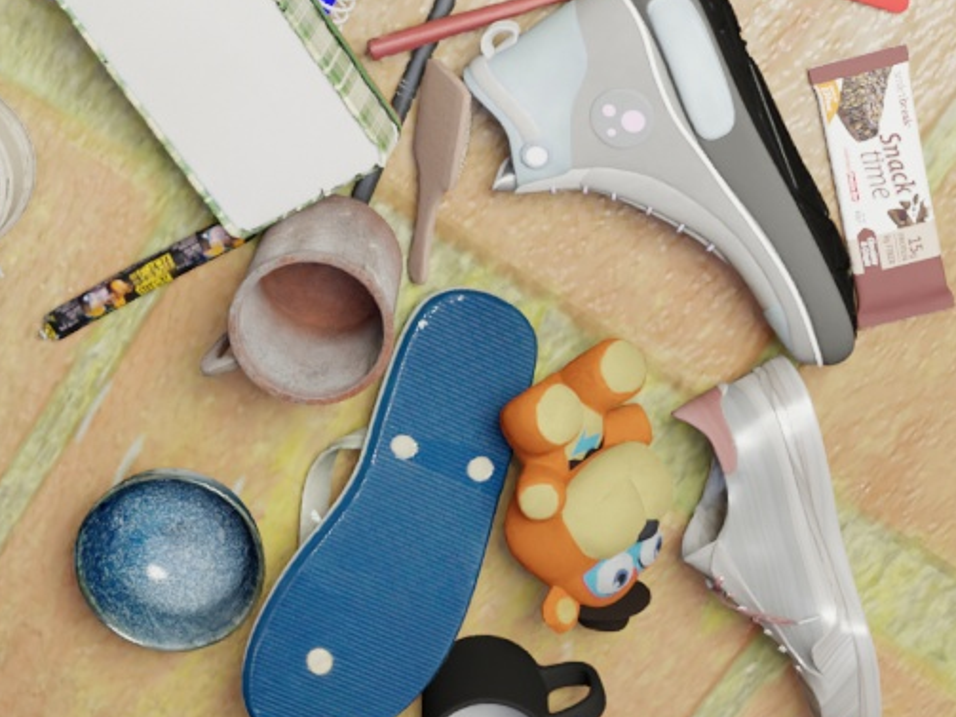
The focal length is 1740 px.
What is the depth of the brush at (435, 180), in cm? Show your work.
Opposite edges: (447, 66), (424, 283)
Real size across the line of sight ≈ 12.4 cm
Size in the image = √((447 − 424)² + (283 − 66)²) = 218 px
Distance = focal length × real size / size in the image = 1740 × 12.4 / 218 = 99.0 cm
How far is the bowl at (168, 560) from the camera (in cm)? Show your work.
Opposite edges: (73, 560), (265, 560)
Real size across the line of sight ≈ 11.6 cm
Size in the image = 265 − 73 = 192 px
Distance = focal length × real size / size in the image = 1740 × 11.6 / 192 = 105.1 cm
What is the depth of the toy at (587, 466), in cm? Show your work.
Opposite edges: (600, 341), (613, 631)
Real size across the line of sight ≈ 16.7 cm
Size in the image = √((613 − 600)² + (631 − 341)²) = 290 px
Distance = focal length × real size / size in the image = 1740 × 16.7 / 290 = 100.2 cm
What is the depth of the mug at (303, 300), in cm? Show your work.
Opposite edges: (347, 197), (282, 399)
Real size across the line of sight ≈ 12.0 cm
Size in the image = √((347 − 282)² + (399 − 197)²) = 212 px
Distance = focal length × real size / size in the image = 1740 × 12.0 / 212 = 98.5 cm
